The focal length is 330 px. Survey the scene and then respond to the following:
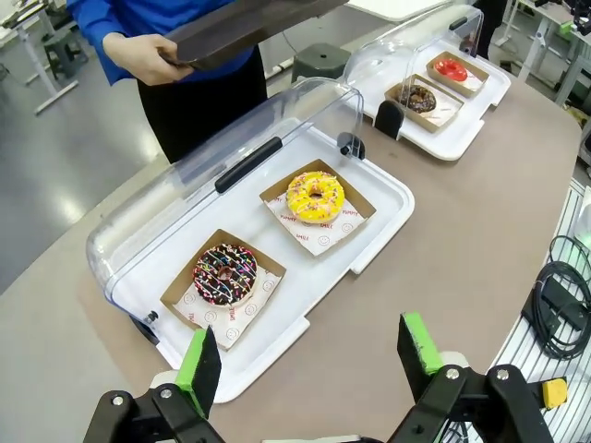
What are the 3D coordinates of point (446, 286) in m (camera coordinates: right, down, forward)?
(0.237, 0.094, 0.481)

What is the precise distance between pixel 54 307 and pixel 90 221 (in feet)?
1.710

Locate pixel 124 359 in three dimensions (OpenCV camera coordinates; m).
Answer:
(-0.262, 0.204, 0.438)

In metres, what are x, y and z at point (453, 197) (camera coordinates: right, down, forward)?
(0.290, -0.052, 0.562)

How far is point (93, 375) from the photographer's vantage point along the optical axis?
1.190m

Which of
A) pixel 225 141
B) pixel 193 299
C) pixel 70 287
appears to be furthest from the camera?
pixel 70 287

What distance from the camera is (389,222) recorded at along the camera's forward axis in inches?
20.15

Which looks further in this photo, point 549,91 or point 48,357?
point 549,91

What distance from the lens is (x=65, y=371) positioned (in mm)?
1190

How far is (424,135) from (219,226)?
44.1 cm

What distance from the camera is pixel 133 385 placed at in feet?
1.371

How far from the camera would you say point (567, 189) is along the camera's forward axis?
57.1cm

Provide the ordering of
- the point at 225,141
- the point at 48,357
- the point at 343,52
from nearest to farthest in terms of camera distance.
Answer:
the point at 225,141 < the point at 48,357 < the point at 343,52

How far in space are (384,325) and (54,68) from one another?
139.05 inches

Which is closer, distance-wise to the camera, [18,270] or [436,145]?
[436,145]

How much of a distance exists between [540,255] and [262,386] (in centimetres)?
52.9

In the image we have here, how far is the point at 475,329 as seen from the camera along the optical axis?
0.444 metres

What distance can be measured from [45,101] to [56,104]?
0.241 meters

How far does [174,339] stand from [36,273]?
1.619 metres

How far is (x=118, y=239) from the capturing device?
1.105ft

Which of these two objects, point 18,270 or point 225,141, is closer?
point 225,141

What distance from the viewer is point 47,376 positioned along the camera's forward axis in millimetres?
1170

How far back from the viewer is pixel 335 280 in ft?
1.554
